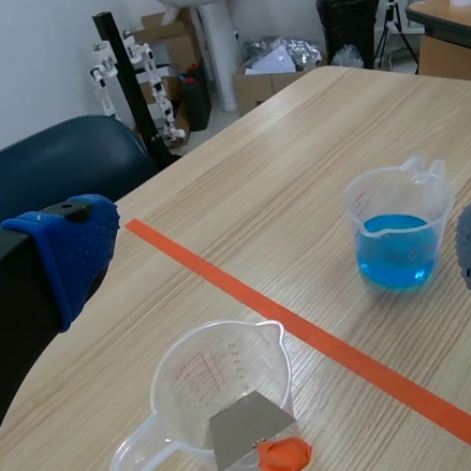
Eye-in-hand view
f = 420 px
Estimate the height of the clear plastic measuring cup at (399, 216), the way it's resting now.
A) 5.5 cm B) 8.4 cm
B

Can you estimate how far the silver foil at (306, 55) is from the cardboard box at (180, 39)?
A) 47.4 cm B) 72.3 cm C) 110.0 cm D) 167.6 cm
B

